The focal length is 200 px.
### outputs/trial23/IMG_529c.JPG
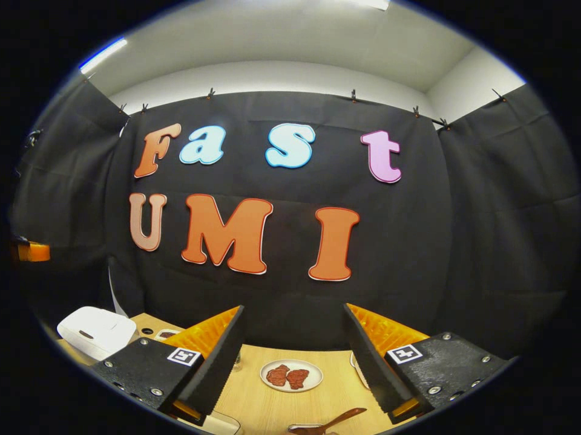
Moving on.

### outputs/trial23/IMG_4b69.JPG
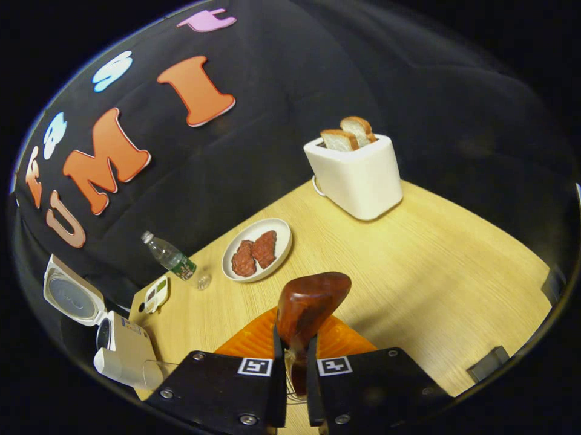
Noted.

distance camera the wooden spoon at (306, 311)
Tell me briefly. The wooden spoon at (306, 311) sits about 3.1 in away.
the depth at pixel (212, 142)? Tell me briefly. The camera is 20.7 in from pixel (212, 142).
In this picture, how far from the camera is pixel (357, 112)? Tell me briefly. Estimated at 24.3 in.
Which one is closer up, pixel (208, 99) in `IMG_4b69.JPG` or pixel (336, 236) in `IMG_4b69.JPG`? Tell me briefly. Should be pixel (336, 236) in `IMG_4b69.JPG`.
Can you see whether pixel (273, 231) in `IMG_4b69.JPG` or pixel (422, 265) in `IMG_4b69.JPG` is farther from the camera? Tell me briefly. The farther one is pixel (273, 231) in `IMG_4b69.JPG`.
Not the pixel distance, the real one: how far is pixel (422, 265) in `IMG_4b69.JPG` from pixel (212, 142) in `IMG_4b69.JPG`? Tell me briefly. The distance is about 25.0 in.
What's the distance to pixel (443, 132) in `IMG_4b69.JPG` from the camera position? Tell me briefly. It's 17.1 in away.
